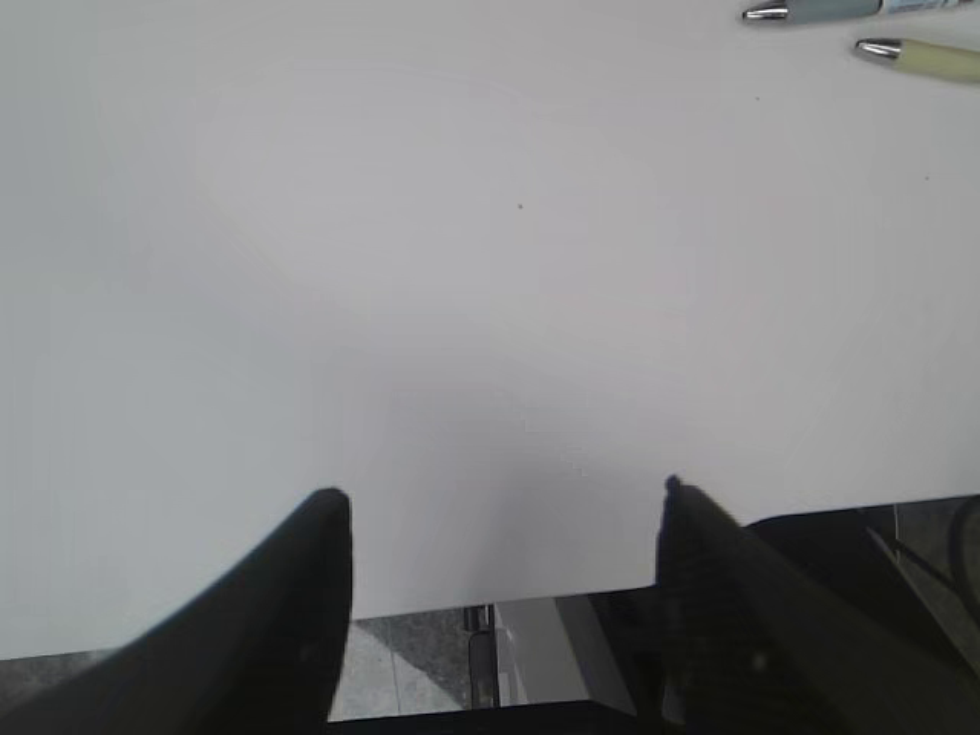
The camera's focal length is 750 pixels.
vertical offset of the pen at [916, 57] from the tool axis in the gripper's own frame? You'd move 7.0 cm up.
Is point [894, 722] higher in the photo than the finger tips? No.
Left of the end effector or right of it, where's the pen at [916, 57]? Hmm, right.
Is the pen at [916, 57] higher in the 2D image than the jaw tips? Yes.
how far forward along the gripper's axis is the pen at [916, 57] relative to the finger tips Around 23.5 cm to go.
